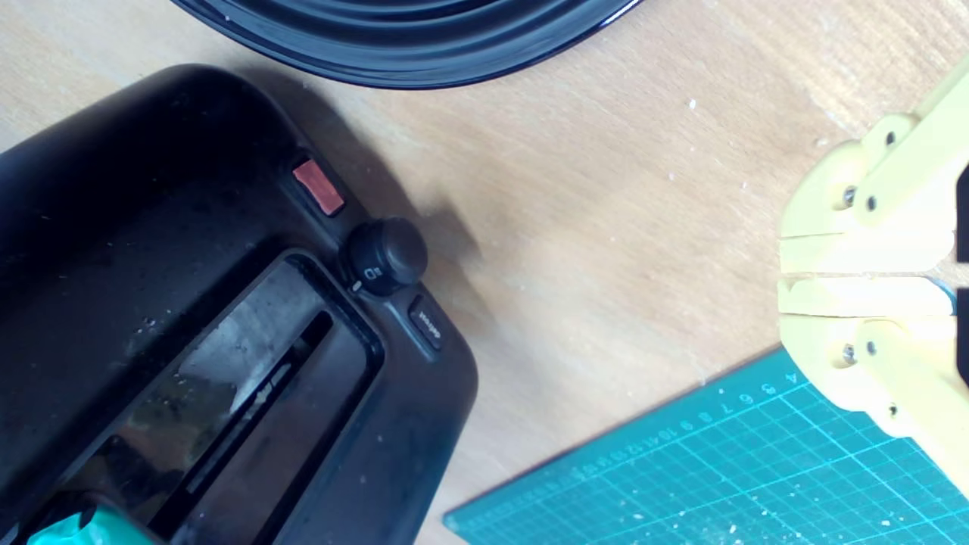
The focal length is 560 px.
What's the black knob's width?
Around 1.5 inches, I'd say.
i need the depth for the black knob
Close to 10.4 inches.
